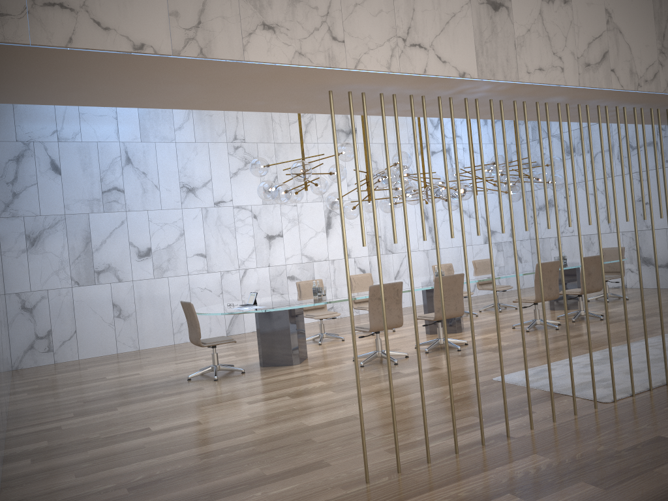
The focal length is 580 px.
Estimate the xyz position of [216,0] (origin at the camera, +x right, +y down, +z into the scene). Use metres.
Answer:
(-0.60, -1.29, 2.99)

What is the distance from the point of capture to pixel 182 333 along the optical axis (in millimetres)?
10752

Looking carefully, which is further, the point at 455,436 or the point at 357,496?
the point at 455,436

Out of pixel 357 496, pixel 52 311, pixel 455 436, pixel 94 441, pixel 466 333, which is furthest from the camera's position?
pixel 52 311

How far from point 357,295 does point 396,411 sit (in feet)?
8.64

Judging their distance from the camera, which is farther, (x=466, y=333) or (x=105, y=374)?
(x=466, y=333)

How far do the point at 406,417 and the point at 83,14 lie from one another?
3.77m

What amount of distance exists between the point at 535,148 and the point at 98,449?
42.5ft

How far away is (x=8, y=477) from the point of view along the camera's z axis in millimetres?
4331

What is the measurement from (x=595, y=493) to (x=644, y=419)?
141cm

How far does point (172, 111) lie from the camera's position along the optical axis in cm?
1086

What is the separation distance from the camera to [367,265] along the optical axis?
1273 cm

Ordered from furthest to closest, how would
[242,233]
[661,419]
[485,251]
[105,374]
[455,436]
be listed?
1. [485,251]
2. [242,233]
3. [105,374]
4. [661,419]
5. [455,436]

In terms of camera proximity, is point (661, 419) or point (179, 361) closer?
point (661, 419)

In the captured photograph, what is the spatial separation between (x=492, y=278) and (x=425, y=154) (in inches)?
387

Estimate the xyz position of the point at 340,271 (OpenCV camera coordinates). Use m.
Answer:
(0.13, 0.45, 12.40)

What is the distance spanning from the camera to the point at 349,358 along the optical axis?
7.72 meters

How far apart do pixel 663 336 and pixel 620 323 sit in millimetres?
3622

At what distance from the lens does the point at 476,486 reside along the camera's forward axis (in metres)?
3.40

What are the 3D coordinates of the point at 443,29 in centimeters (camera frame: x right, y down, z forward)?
(70, -141, 369)

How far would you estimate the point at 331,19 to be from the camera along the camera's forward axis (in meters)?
3.30

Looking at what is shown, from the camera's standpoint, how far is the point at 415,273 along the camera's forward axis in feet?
43.8

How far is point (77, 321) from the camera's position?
32.5 ft
